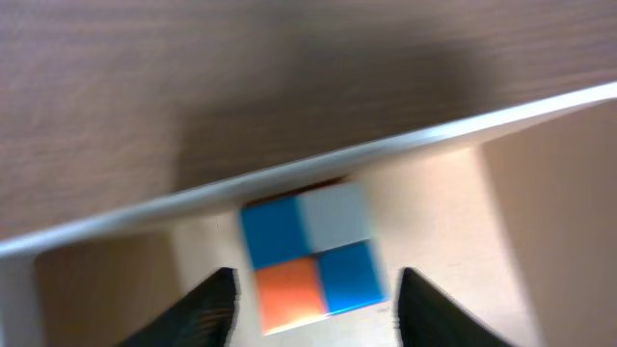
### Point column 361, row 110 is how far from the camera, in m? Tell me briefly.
Depth: 0.185 meters.

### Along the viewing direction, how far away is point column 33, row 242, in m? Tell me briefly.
0.166 meters from the camera.

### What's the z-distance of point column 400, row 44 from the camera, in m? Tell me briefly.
Maybe 0.191 meters.

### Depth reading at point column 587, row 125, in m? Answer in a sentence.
The depth is 0.191 meters.

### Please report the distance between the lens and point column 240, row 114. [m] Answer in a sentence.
Point column 240, row 114 sits about 0.181 meters away.

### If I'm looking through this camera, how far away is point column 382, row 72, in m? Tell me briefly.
Estimated at 0.188 meters.

